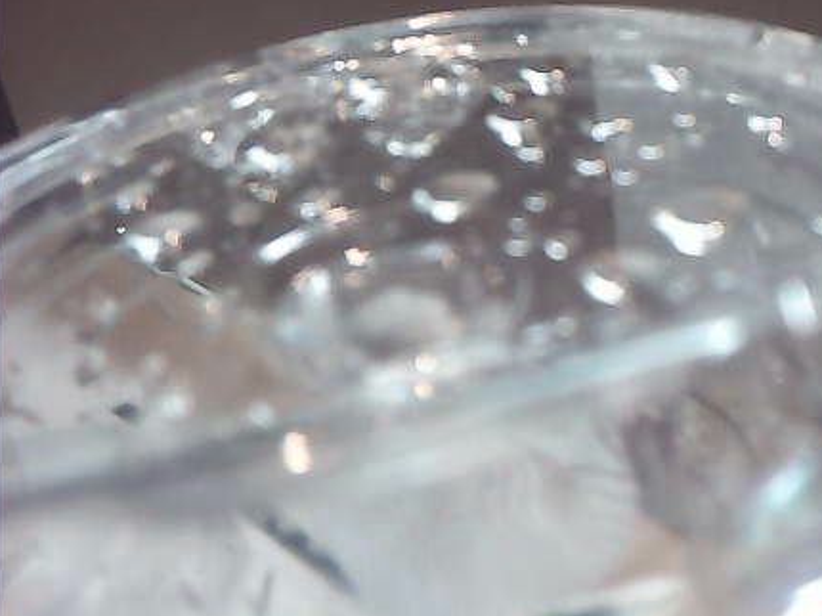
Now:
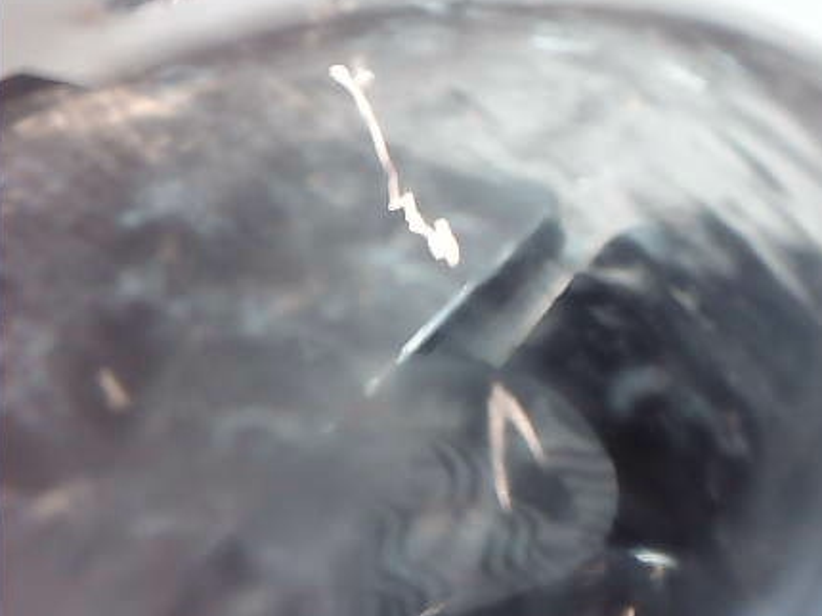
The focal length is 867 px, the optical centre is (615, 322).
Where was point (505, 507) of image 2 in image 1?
out of view
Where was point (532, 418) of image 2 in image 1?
out of view
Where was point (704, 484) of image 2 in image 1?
out of view
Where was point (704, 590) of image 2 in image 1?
out of view
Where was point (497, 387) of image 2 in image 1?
out of view
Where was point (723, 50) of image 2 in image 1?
out of view
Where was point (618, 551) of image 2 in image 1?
out of view
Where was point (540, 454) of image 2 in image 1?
out of view
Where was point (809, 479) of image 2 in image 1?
out of view
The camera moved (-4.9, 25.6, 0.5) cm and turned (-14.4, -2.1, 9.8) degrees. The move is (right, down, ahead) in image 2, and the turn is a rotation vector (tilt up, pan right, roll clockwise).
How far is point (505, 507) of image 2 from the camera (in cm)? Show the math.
Same point in image 1: out of view, so can't triangulate
Depth ≈ 19.1 cm
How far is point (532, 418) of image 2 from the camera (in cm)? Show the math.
Same point in image 1: out of view, so can't triangulate
Depth ≈ 20.7 cm
